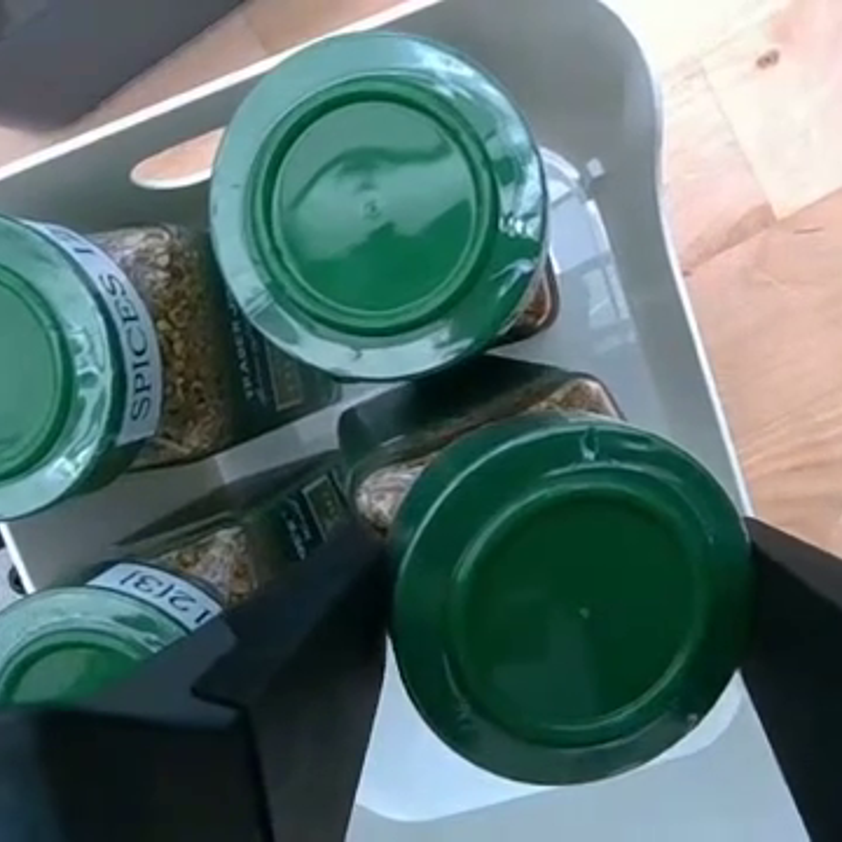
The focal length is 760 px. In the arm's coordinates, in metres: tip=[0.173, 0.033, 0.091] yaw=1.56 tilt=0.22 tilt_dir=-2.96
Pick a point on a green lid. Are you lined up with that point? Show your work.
Green lid: at (424, 611)
Going straight down, the gripper lands at: (548, 561)
Error right in the image ≈ -0.015 m
Error up in the image ≈ 0.001 m
Image right, in the arm's axes = (cos(yaw), sin(yaw)) = (cos(1.56), sin(1.56)) = (0.011, 1.000)
Image up, in the arm's axes = (-sin(yaw), cos(yaw)) = (-1.000, 0.011)
Move = error right * image right + error up * image up = -0.015 * (0.011, 1.000) + 0.001 * (-1.000, 0.011) = (-0.001, -0.015) m
New position = tip + move = (0.173, 0.033) + (-0.001, -0.015) = (0.172, 0.018) m
Distance to move = sqrt((-0.001)^2 + (-0.015)^2) = 0.015 m
Lined up (within 0.02 m)? 0.015 < 0.02, so yes
